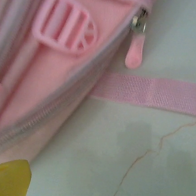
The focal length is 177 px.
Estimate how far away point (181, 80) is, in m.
0.15
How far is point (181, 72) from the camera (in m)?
0.15
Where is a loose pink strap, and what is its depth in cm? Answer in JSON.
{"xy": [170, 95], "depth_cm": 14.4}
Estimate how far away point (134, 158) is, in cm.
13.9
